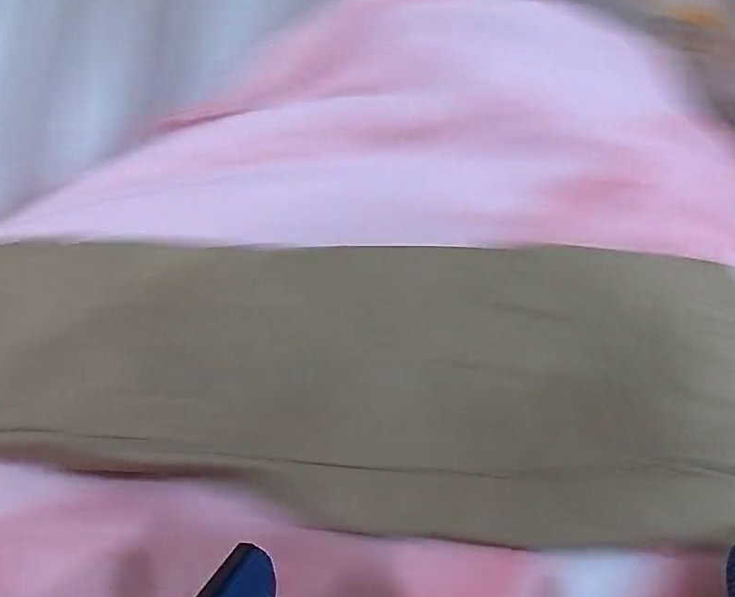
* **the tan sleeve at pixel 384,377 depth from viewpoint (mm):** 230
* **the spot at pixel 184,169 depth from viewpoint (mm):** 342
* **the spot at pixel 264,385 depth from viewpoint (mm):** 217
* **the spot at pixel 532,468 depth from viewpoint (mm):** 201
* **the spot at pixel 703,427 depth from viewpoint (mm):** 208
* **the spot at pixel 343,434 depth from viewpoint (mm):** 208
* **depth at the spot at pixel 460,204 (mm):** 357
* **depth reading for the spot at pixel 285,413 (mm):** 209
